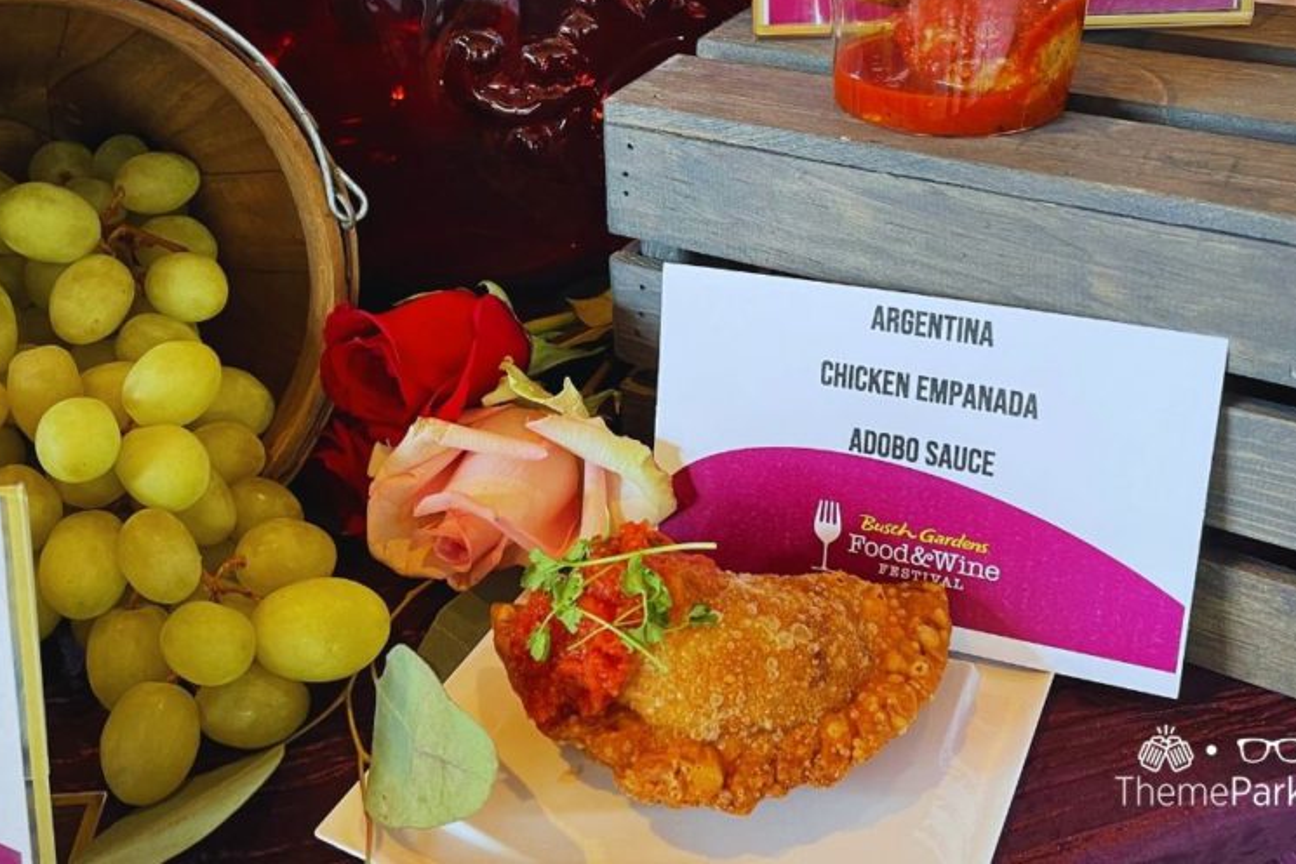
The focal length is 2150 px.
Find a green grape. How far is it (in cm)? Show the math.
Pixel: (320, 630)
Endpoints: (258, 638), (388, 619)
Apparent span = √((388 − 258)² + (638 − 619)²) = 131 px
True span ≈ 3.4 cm
Distance from the camera = focal length × true span ÷ apparent span = 2150 × 3.4 ÷ 131 = 55.8 cm
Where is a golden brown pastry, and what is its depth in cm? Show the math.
Pixel: (717, 670)
Endpoints: (496, 652), (938, 680)
Apparent span = √((938 − 496)² + (680 − 652)²) = 443 px
True span ≈ 10.8 cm
Distance from the camera = focal length × true span ÷ apparent span = 2150 × 10.8 ÷ 443 = 52.4 cm
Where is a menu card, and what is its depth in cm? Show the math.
Pixel: (950, 456)
Endpoints: (661, 365), (1195, 536)
Apparent span = √((1195 − 661)² + (536 − 365)²) = 561 px
True span ≈ 15.1 cm
Distance from the camera = focal length × true span ÷ apparent span = 2150 × 15.1 ÷ 561 = 57.9 cm
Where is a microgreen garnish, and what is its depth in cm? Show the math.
Pixel: (630, 583)
Endpoints: (521, 584), (708, 604)
Apparent span = √((708 − 521)² + (604 − 584)²) = 188 px
True span ≈ 4.6 cm
Distance from the camera = focal length × true span ÷ apparent span = 2150 × 4.6 ÷ 188 = 52.6 cm
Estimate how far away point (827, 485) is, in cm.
59.7
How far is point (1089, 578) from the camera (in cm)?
57.2
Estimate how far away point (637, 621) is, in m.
0.524
